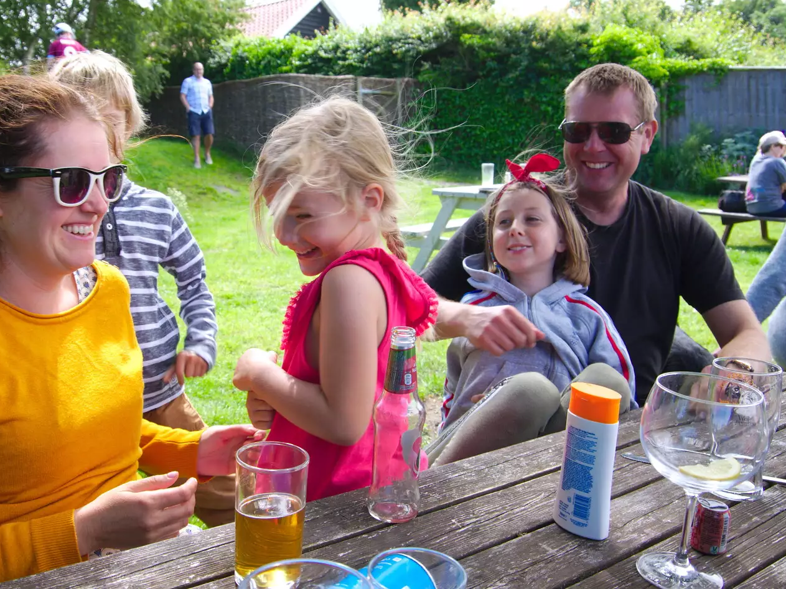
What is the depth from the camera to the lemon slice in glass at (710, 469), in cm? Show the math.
Opposite edges: (681, 472), (739, 462)
Physical size across the line of sight ≈ 9.6 cm
Size in pixels = sqrt((739 - 681)^2 + (472 - 462)^2) = 59 px
Focal length ≈ 700 px
Distance = focal length * physical size / size in pixels = 700 * 9.6 / 59 = 113.9 cm
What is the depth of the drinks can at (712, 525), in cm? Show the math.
Opposite edges: (714, 499), (707, 554)
Physical size across the line of sight ≈ 9.9 cm
Size in pixels = sqrt((714 - 707)^2 + (554 - 499)^2) = 55 px
Distance = focal length * physical size / size in pixels = 700 * 9.9 / 55 = 126.0 cm
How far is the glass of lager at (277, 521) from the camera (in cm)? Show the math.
Opposite edges: (297, 446), (236, 583)
Physical size across the line of sight ≈ 23.9 cm
Size in pixels = sqrt((297 - 236)^2 + (583 - 446)^2) = 150 px
Distance = focal length * physical size / size in pixels = 700 * 23.9 / 150 = 111.5 cm
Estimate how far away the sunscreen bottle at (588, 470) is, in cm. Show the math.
Opposite edges: (595, 384), (580, 536)
Physical size across the line of sight ≈ 27.5 cm
Size in pixels = sqrt((595 - 580)^2 + (536 - 384)^2) = 153 px
Distance = focal length * physical size / size in pixels = 700 * 27.5 / 153 = 125.8 cm
